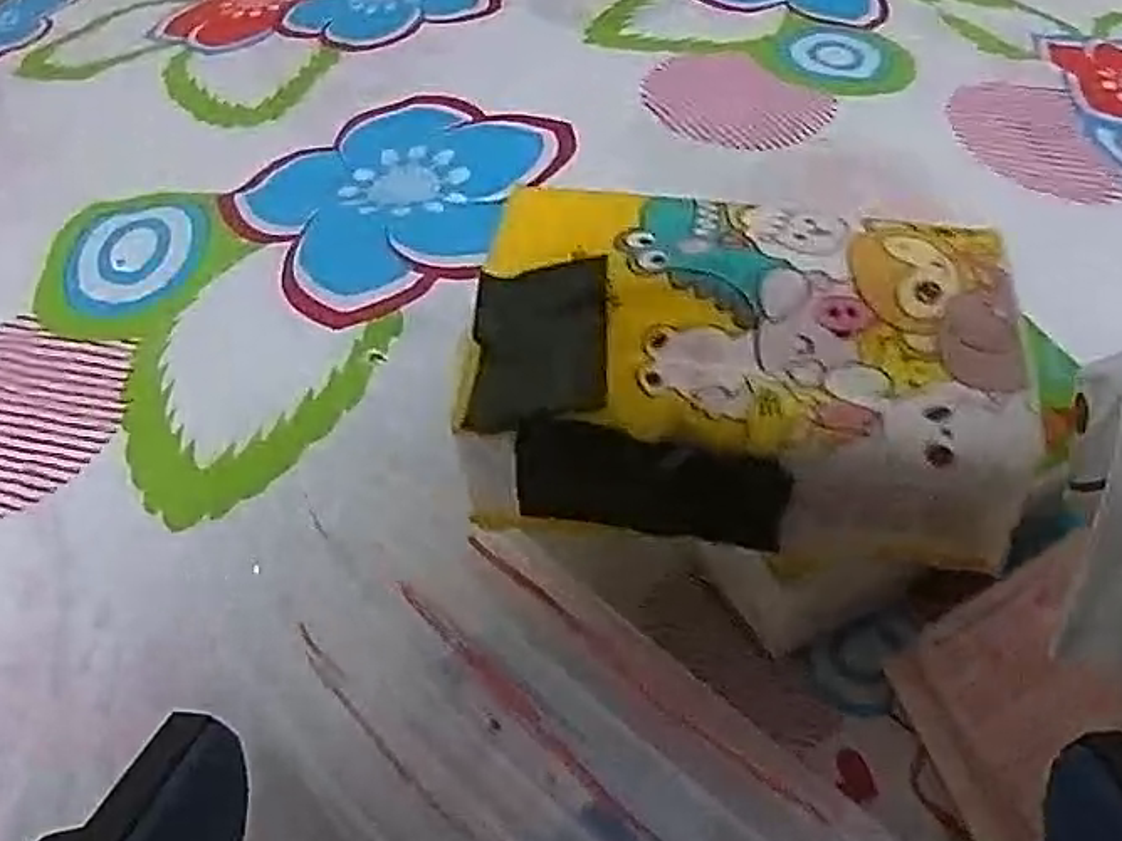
Operator: The yellow cartoon tissue pack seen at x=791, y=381 would end up on which side, right or left, if the picture were turned through 360°?
Robot: Right
Operator: If this photo were rotated 180 degrees, would the yellow cartoon tissue pack end up right of centre?
Robot: No
